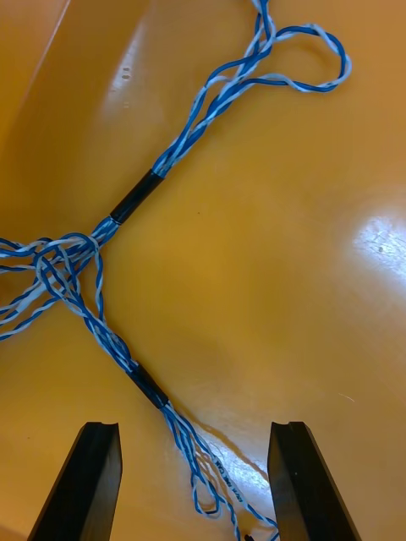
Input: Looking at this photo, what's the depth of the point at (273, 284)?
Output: 11.6 cm
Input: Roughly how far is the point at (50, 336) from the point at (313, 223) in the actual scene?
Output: 10.2 cm
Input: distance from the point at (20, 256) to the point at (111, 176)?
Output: 4.0 cm
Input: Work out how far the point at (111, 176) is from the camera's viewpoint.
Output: 10.6 cm
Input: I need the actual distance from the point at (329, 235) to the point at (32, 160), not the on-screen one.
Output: 9.9 cm
